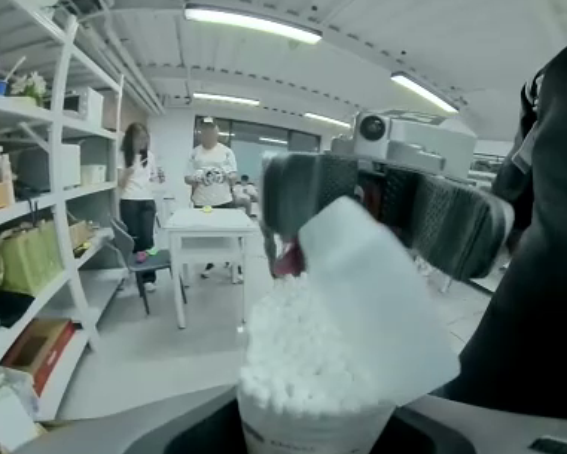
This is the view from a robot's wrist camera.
What is the distance between pixel [244, 78] and pixel [216, 154], measured point to point?
(1) 8.70 m
(2) 3.59 m
(3) 5.59 m
(4) 2.30 m
=> 4
Length of the straight line joining pixel [250, 270] and pixel [203, 386]?
(1) 1.06 m
(2) 1.67 m
=> 2
For my depth test, please say which of pixel [124, 244] and pixel [250, 270] is the farther object.
(1) pixel [250, 270]
(2) pixel [124, 244]
=> 1
What's the distance between pixel [186, 127] and pixel [161, 250]?
(1) 6.83 m
(2) 11.78 m
(3) 3.96 m
=> 3
What's the distance to pixel [161, 250] from the camera position?
(1) 1.83 m
(2) 1.23 m
=> 1
I want to know how far pixel [244, 78] is from the camera.
(1) 3.59 m
(2) 7.31 m
(3) 14.89 m
=> 1
Tell me how far into the scene pixel [186, 127] sits, measured from the camera.
(1) 8.35 m
(2) 4.77 m
=> 2
